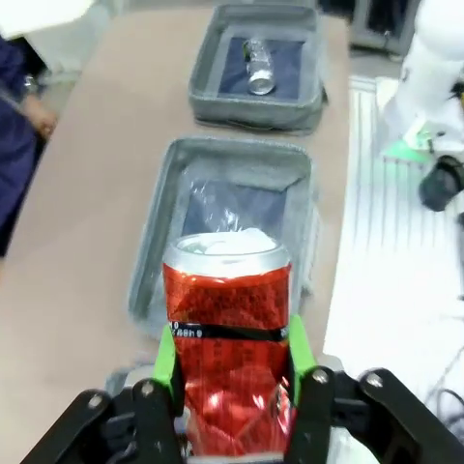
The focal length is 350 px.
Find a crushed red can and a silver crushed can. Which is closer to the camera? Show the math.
Crushed red can: at (227, 299), depth ≈ 12.0 cm
Silver crushed can: at (260, 68), depth ≈ 59.9 cm
Depths: 12.0 < 59.9
Closer: crushed red can
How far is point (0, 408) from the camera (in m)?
0.55
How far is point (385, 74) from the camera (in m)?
1.46
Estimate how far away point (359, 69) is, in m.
1.50
